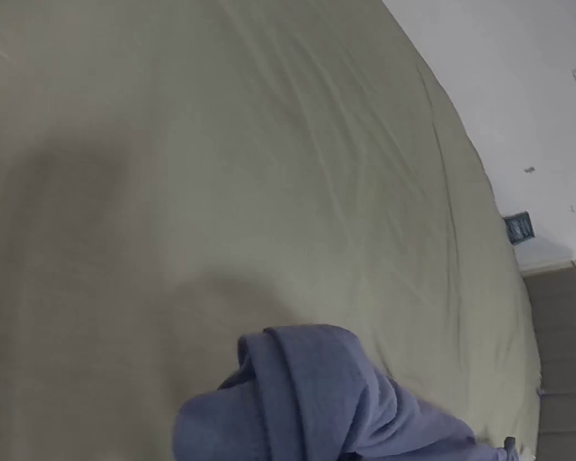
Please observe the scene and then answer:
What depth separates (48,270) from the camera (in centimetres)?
12.2

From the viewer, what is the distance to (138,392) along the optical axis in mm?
129

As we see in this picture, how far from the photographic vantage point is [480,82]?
0.88m

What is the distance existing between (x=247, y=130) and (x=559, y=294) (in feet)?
5.13

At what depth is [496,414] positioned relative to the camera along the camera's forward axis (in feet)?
1.60

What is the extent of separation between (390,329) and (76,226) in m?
0.27

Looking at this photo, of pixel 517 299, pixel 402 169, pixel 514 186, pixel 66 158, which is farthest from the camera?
pixel 514 186

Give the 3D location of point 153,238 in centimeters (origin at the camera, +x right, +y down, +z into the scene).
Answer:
(-7.3, 0.1, 16.4)

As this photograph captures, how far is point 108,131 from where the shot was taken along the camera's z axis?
0.16m

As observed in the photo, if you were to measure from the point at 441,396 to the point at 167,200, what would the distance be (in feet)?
1.22

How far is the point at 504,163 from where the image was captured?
104.3cm

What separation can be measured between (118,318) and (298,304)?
121mm

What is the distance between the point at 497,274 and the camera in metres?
0.74

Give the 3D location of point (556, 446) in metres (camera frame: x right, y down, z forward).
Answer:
(1.008, 0.731, 0.676)

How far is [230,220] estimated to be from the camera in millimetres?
202

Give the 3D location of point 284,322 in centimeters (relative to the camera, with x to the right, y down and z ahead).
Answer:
(-0.3, 6.1, 20.3)

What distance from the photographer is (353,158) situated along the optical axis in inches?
12.98

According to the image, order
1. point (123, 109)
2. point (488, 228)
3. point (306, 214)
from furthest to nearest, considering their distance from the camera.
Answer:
1. point (488, 228)
2. point (306, 214)
3. point (123, 109)

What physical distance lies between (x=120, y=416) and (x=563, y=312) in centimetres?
159.9

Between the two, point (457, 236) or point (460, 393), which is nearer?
point (460, 393)

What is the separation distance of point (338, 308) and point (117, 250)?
6.63 inches

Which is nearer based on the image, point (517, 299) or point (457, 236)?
point (457, 236)

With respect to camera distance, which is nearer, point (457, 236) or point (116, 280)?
point (116, 280)
